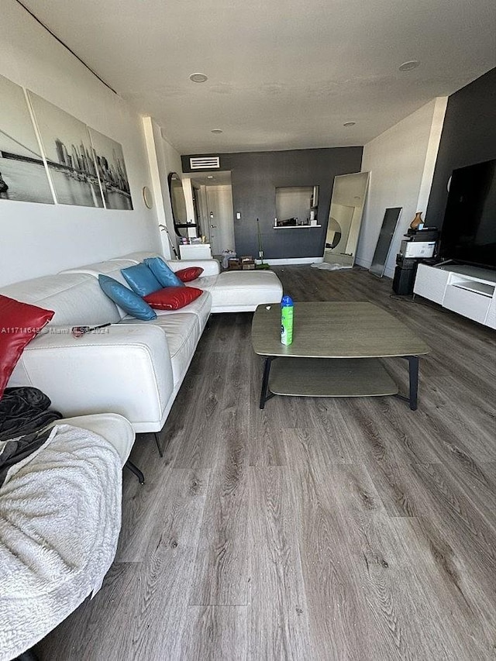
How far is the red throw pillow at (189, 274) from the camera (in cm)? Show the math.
Endpoints: (177, 277), (203, 269)
Physical span ≈ 28.7 cm
Span in the image = √((203 − 177)² + (277 − 269)²) = 27 px
Focal length ≈ 290 px
Distance from the camera = focal length × physical span / span in the image = 290 × 28.7 / 27 = 308.3 cm
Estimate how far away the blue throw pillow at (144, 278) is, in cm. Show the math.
Endpoints: (131, 266), (151, 294)
Physical span ≈ 27.0 cm
Span in the image = √((151 − 131)² + (294 − 266)²) = 34 px
Distance from the camera = focal length × physical span / span in the image = 290 × 27.0 / 34 = 230.3 cm
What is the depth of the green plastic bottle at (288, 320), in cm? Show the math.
Endpoints: (287, 295), (286, 346)
Physical span ≈ 28.3 cm
Span in the image = √((287 − 286)² + (346 − 295)²) = 51 px
Distance from the camera = focal length × physical span / span in the image = 290 × 28.3 / 51 = 160.9 cm
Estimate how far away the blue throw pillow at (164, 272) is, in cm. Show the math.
Endpoints: (149, 258), (174, 287)
Physical span ≈ 35.2 cm
Span in the image = √((174 − 149)² + (287 − 258)²) = 38 px
Distance from the camera = focal length × physical span / span in the image = 290 × 35.2 / 38 = 268.6 cm
